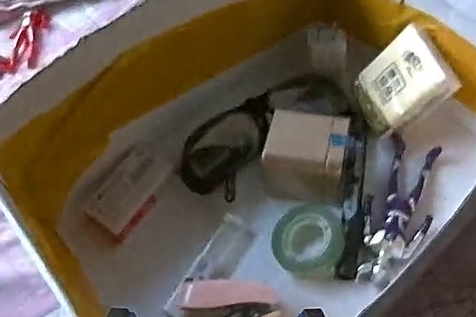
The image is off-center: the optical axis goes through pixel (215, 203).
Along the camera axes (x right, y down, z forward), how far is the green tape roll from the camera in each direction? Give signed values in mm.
(65, 28, 319)
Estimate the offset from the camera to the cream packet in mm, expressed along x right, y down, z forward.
(141, -80, 316)
